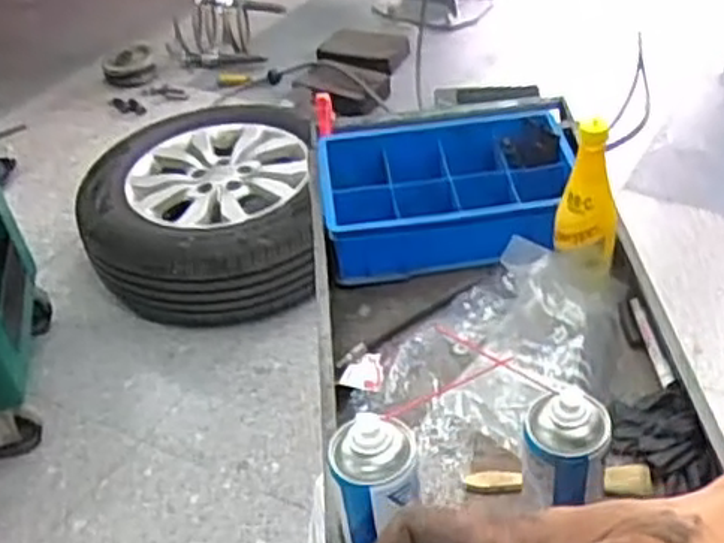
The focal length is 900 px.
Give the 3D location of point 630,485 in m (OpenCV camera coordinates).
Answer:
(0.237, 0.189, 0.770)

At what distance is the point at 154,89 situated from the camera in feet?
8.543

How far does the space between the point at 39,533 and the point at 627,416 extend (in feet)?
3.882

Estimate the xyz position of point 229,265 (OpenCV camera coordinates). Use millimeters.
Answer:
(-261, -11, 1862)

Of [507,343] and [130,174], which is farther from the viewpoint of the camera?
[130,174]

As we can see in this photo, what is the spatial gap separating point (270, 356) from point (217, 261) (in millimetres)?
230

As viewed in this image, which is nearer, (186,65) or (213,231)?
(213,231)

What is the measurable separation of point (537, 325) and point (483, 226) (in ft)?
0.510

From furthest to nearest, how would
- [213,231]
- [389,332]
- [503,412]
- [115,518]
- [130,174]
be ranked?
[130,174]
[213,231]
[115,518]
[389,332]
[503,412]

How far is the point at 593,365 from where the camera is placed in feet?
2.826

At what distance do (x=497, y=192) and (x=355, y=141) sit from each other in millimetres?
193

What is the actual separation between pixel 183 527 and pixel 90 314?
573 mm

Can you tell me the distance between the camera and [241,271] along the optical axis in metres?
1.874

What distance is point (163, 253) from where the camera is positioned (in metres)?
1.834

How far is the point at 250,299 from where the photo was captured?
1.939m

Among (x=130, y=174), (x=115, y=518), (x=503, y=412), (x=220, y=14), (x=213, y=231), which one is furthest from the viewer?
(x=220, y=14)

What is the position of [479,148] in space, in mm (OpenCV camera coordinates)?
(140, -146, 1070)

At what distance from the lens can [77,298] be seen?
2.047 meters

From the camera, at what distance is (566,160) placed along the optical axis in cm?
101.3

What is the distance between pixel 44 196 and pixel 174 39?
684 mm

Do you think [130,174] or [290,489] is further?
[130,174]

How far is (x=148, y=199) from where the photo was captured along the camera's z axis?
6.569 ft

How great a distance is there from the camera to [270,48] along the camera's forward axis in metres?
2.661
